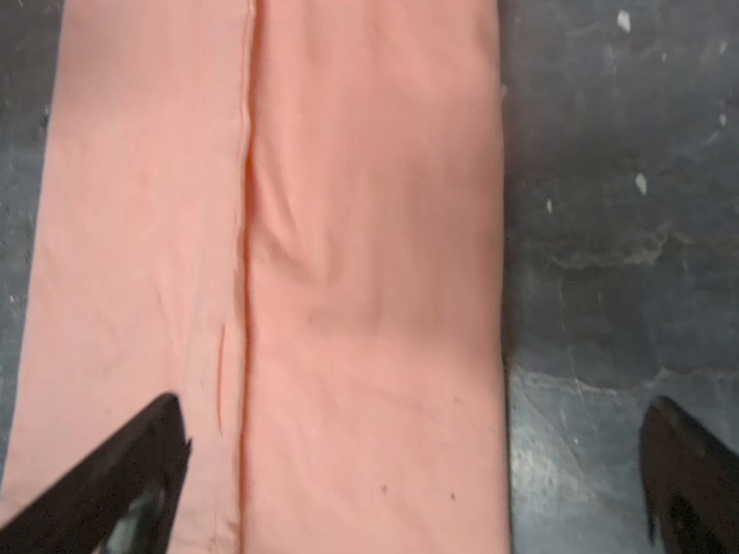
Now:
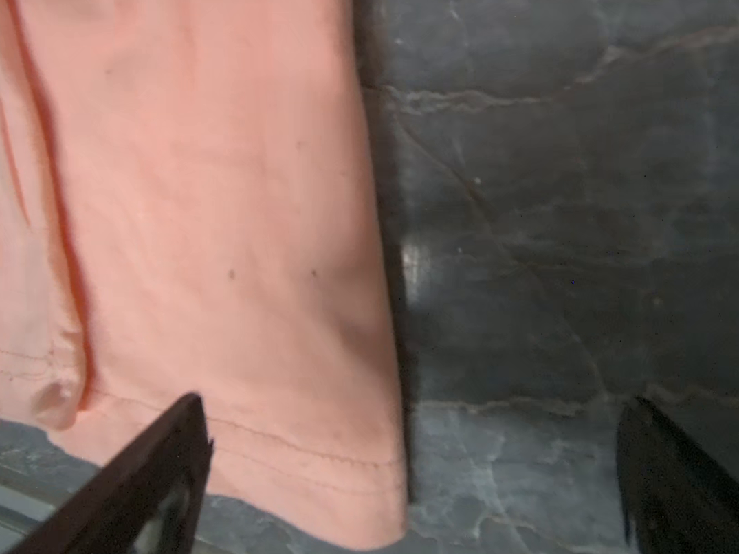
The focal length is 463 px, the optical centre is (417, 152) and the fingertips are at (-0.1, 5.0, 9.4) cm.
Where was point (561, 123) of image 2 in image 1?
[633, 411]
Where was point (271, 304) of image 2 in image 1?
[411, 517]
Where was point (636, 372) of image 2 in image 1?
out of view
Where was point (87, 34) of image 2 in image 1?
[299, 292]
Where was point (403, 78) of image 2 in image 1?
[527, 361]
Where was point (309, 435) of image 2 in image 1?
out of view
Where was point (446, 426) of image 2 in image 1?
out of view
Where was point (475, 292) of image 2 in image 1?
[571, 525]
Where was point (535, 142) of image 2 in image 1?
[615, 420]
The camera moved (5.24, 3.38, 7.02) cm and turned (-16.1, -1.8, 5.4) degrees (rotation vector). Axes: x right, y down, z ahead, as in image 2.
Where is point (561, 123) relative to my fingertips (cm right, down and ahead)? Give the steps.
In image 1: (633, 411)
Lens distortion: small, but non-square pixels can throw off triangulation
Estimated depth ≈ 9.7 cm
Right of the camera = (x - centre x) × depth / focal length = (561 - 417) × 9.7 / 463 = 3.0 cm
Down from the camera = (y - centre y) × depth / focal length = (123 - 152) × 9.7 / 463 = -0.6 cm
Offset = (right, down, depth) - fingertips = (3.0, -0.6, 9.7) - (-0.1, 5.0, 9.4) = (3.1, -5.6, 0.3) cm
Would closing now pinch that exact spot? no
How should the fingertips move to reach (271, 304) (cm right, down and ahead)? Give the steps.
In image 1: (411, 517)
Lens distortion: small
With the camera's turn undone = (411, 517) rotated by (16.1, 1.8, -5.4) degrees = (449, 339)
Shift in x = 449 - 271 = 178 px
Pixels from centre = 449 - 417 = 32 px
Depth = (focal length × move right - pixels from centre × move ahead) / shift = (463 × 5.24 - 32 × 7.02) / 178 = (2426.12 - 224.64) / 178 = 2201.48 / 178 = 12.4 cm
Right of the camera ≈ -3.9 cm
Down from the camera ≈ 3.8 cm
Offset = (right, down, depth) - fingertips = (-3.9, 3.8, 12.4) - (-0.1, 5.0, 9.4) = (-3.8, -1.2, 3.0) cm
Would closing now pinch that exact spot? no
